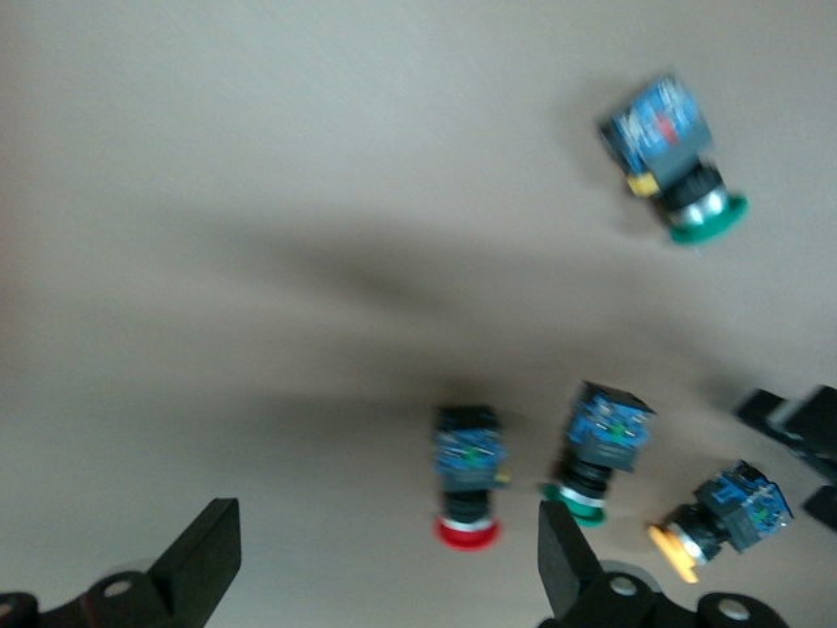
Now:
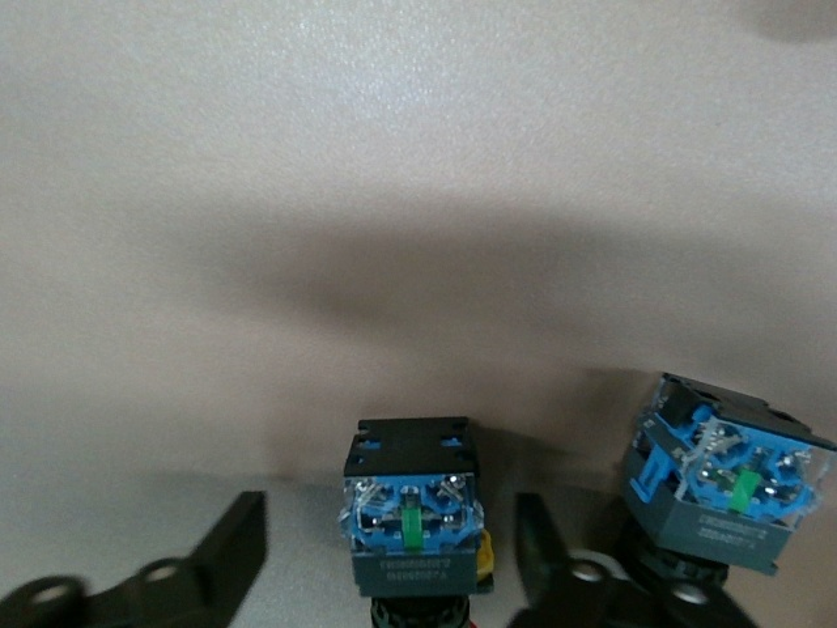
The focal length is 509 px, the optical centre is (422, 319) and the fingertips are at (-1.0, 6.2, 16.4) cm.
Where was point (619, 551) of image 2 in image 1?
[563, 465]
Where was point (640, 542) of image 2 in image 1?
[572, 459]
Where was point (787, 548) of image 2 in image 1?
[637, 459]
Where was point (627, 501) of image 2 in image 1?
[565, 440]
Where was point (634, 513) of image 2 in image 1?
[569, 446]
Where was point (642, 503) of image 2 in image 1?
[572, 441]
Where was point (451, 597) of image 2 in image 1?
[484, 493]
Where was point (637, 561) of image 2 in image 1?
[570, 469]
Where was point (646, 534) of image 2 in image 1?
[575, 455]
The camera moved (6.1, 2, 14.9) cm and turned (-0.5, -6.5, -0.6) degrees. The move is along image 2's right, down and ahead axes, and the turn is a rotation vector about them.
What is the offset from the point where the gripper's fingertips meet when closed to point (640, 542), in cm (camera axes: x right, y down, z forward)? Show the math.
In image 1: (572, 459)
Lens distortion: small
With the camera's turn undone = (572, 459) rotated by (0.5, 6.5, 0.6) degrees = (635, 462)
Disparity in y = 462 - 542 = -80 px
Pixels from centre = 462 - 319 = 143 px
Depth = (focal length * move down - pixels from centre * move ahead) / disparity = (509 * 2 - 143 * 14.9) / (-80) = (1018 - 2130.7) / (-80) = -1112.7 / (-80) = 13.9 cm
Right of the camera = (x - centre x) * depth / focal length = (640 - 422) * 13.9 / 509 = 6.0 cm
Down from the camera = (y - centre y) * depth / focal length = (542 - 319) * 13.9 / 509 = 6.1 cm
Offset = (right, down, depth) - fingertips = (6.0, 6.1, 13.9) - (-1.0, 6.2, 16.4) = (7.0, -0.1, -2.5) cm
Would the fingertips close on that exact spot? no
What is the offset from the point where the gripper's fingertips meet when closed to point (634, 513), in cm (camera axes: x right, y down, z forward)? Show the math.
In image 1: (569, 446)
Lens distortion: small
With the camera's turn undone = (569, 446) rotated by (0.5, 6.5, 0.6) degrees = (632, 448)
Disparity in y = 448 - 513 = -65 px
Pixels from centre = 448 - 319 = 129 px
Depth = (focal length * move down - pixels from centre * move ahead) / disparity = (509 * 2 - 129 * 14.9) / (-65) = (1018 - 1922.1) / (-65) = -904.1 / (-65) = 13.9 cm
Right of the camera = (x - centre x) * depth / focal length = (634 - 422) * 13.9 / 509 = 5.8 cm
Down from the camera = (y - centre y) * depth / focal length = (513 - 319) * 13.9 / 509 = 5.3 cm
Offset = (right, down, depth) - fingertips = (5.8, 5.3, 13.9) - (-1.0, 6.2, 16.4) = (6.8, -0.9, -2.5) cm
Would the fingertips close on that exact spot? no
